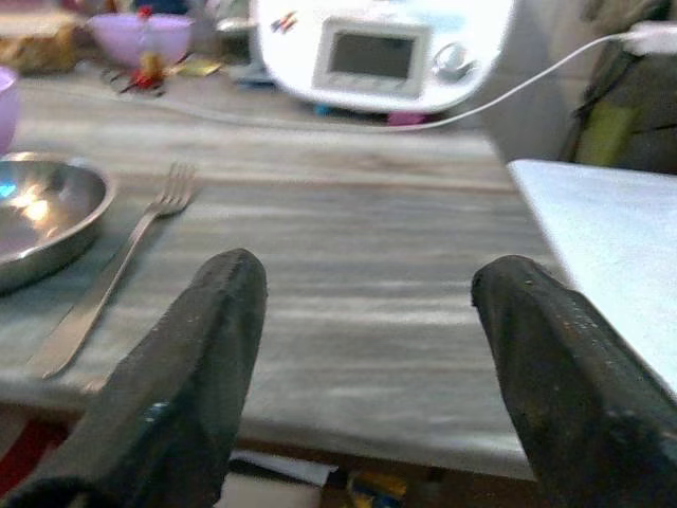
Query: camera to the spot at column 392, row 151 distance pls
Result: 41.4 centimeters
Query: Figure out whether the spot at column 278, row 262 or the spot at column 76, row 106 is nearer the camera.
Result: The spot at column 278, row 262
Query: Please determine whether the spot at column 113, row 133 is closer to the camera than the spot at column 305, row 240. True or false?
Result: False
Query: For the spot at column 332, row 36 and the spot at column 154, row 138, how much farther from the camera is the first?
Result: 6.9 centimeters
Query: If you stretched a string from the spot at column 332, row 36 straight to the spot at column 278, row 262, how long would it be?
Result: 33.9 centimeters
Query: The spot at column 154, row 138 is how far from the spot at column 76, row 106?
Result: 15.1 centimeters
